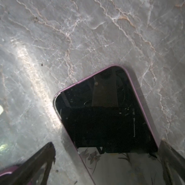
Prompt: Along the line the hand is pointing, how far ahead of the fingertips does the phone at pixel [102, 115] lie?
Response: 19 mm

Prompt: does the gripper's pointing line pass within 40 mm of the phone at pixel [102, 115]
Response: yes

